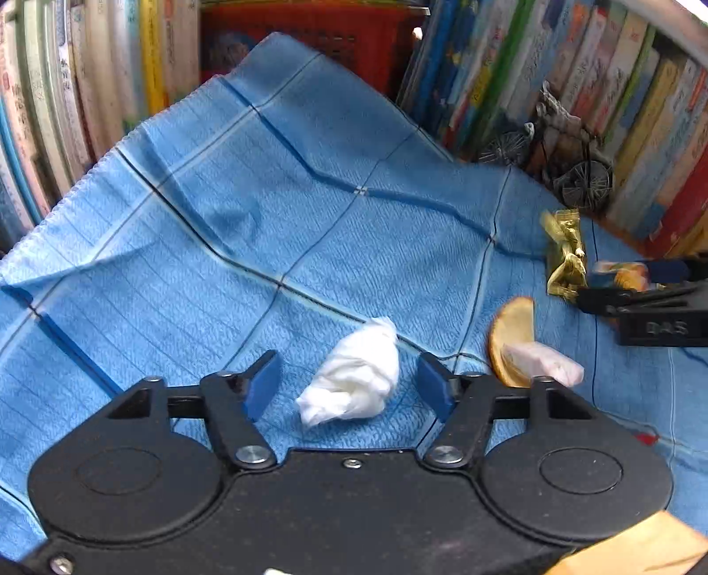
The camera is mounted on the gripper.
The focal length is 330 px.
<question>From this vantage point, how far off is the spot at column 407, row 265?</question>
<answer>205 mm.</answer>
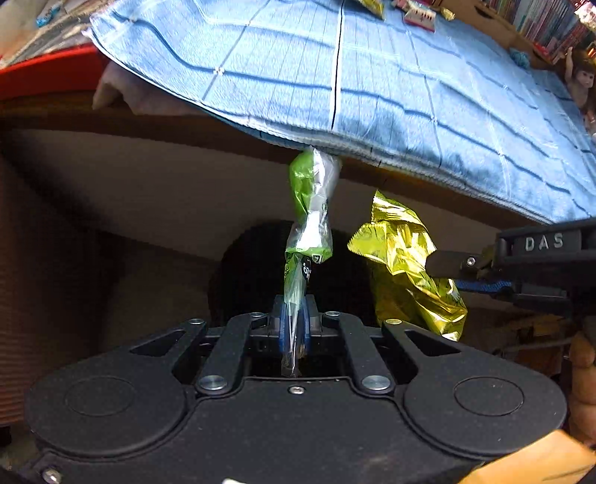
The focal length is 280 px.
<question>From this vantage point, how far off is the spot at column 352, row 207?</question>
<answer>389 mm.</answer>
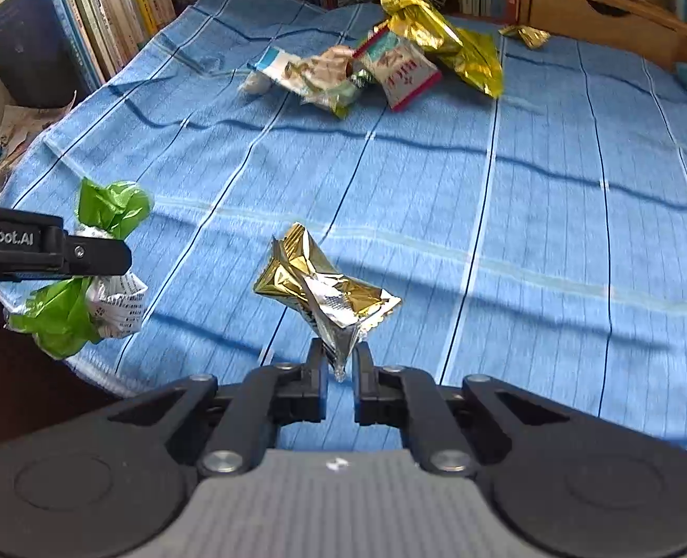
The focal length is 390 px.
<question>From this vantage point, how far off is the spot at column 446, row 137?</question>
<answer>329 mm.</answer>
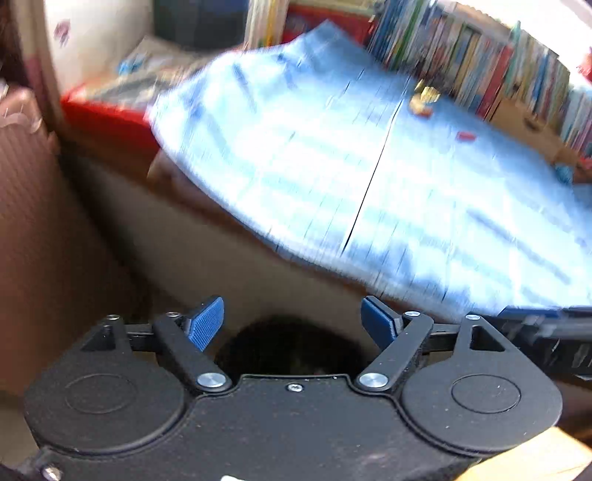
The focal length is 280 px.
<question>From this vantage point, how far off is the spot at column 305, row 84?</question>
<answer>440 mm.</answer>
